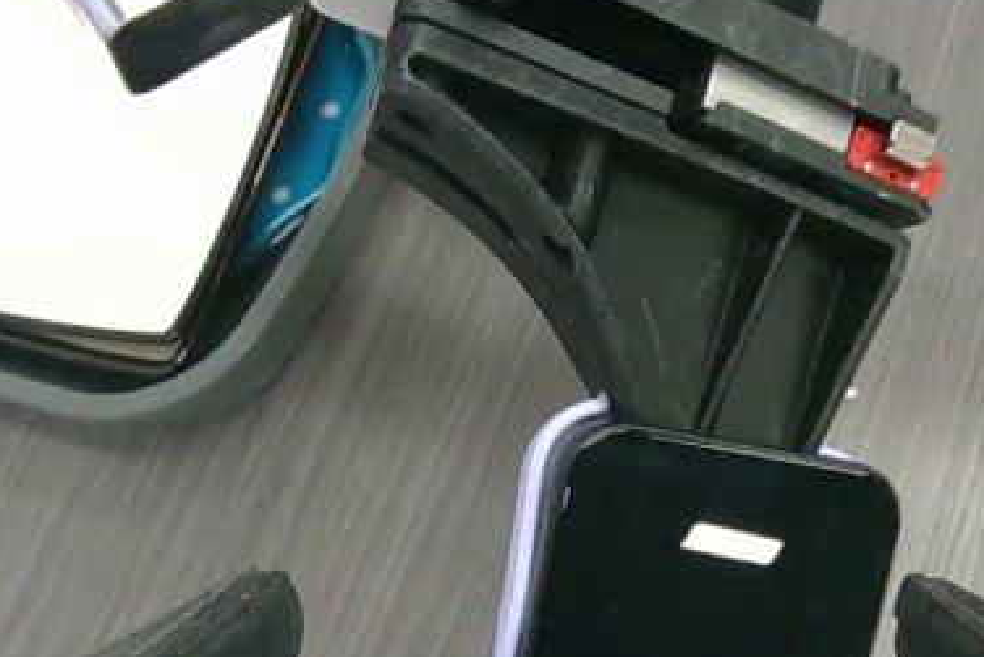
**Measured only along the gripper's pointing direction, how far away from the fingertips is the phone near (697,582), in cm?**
About 2.4 centimetres, forward only.

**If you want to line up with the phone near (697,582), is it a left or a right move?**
It's right for the phone near (697,582).

